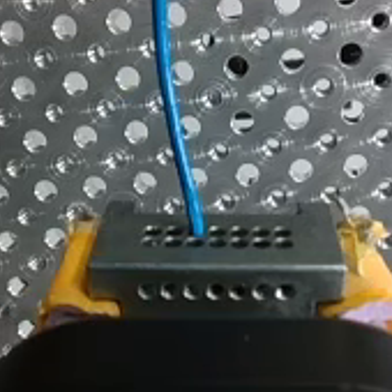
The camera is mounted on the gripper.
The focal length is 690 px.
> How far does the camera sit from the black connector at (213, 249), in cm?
~11.5 cm.
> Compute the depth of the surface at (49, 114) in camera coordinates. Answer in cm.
~27.0 cm.
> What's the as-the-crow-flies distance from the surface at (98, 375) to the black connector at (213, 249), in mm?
~40 mm.
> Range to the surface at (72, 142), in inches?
~10.7 in.
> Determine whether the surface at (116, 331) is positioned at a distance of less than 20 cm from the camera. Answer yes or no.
Yes.
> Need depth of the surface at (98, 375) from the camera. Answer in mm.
~79 mm.
